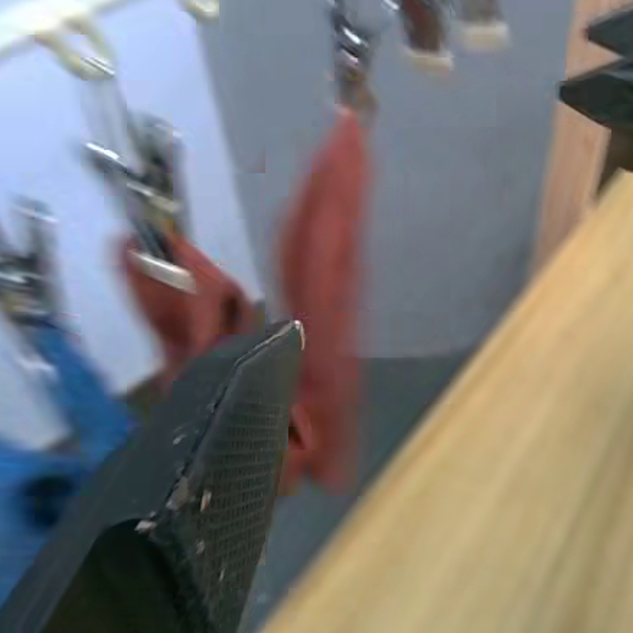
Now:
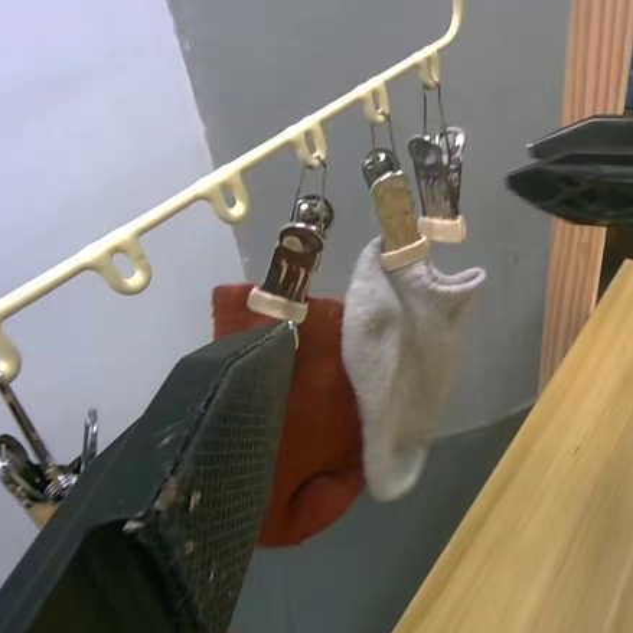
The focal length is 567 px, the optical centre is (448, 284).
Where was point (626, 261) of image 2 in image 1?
[621, 172]
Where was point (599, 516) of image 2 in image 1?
[577, 388]
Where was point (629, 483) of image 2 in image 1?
[607, 362]
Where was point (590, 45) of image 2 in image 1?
out of view
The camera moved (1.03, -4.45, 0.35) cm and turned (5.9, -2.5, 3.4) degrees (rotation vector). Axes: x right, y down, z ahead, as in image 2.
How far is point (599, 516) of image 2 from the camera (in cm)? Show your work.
Match in image 1: (577, 388)
Lens distortion: small
With the camera's turn undone = (577, 388) rotated by (-5.9, 2.5, -3.4) degrees = (615, 442)
Parallax in y = 442 - 516 = -74 px
Pixels from centre = 442 - 284 = 158 px
Depth = (focal length * move down - pixels from centre * move ahead) / parallax = (567 * (-4.45) - 158 * 0.35) / (-74) = (-2523.15 - 55.3) / (-74) = -2578.45 / (-74) = 34.8 cm
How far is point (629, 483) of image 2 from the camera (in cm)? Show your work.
Match in image 1: (607, 362)
Lens distortion: small
With the camera's turn undone = (607, 362) rotated by (-5.9, 2.5, -3.4) degrees = (644, 413)
Parallax in y = 413 - 483 = -70 px
Pixels from centre = 413 - 284 = 129 px
Depth = (focal length * move down - pixels from centre * move ahead) / parallax = (567 * (-4.45) - 129 * 0.35) / (-70) = (-2523.15 - 45.15) / (-70) = -2568.3 / (-70) = 36.7 cm
